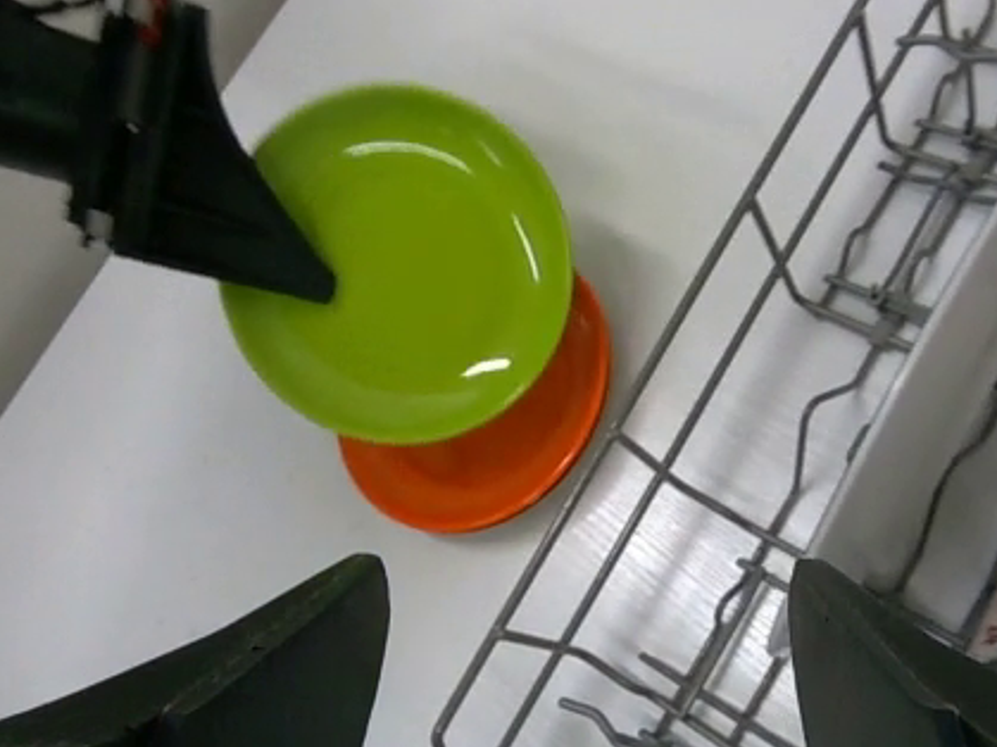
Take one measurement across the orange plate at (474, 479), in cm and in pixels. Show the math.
Actual span ≈ 13.3 cm
Opposite edges: (382, 509), (607, 354)
Span in the image = √((607 - 382)² + (509 - 354)²) = 273 px
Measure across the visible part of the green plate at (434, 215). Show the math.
Actual span ≈ 14.9 cm
Opposite edges: (361, 439), (445, 95)
Span in the image = √((445 - 361)² + (439 - 95)²) = 354 px
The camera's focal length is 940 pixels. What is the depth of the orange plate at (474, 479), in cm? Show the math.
Depth = focal length · actual span / span in the image = 940 · 13.3 / 273 = 45.8 cm
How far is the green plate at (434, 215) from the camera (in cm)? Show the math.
Depth = focal length · actual span / span in the image = 940 · 14.9 / 354 = 39.6 cm
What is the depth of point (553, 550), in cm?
43.7
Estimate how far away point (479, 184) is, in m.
0.405
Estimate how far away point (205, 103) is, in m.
0.355
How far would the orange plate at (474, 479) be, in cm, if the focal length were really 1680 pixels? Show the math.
Depth = focal length · actual span / span in the image = 1680 · 13.3 / 273 = 81.8 cm
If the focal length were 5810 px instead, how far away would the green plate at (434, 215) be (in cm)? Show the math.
Depth = focal length · actual span / span in the image = 5810 · 14.9 / 354 = 244.5 cm
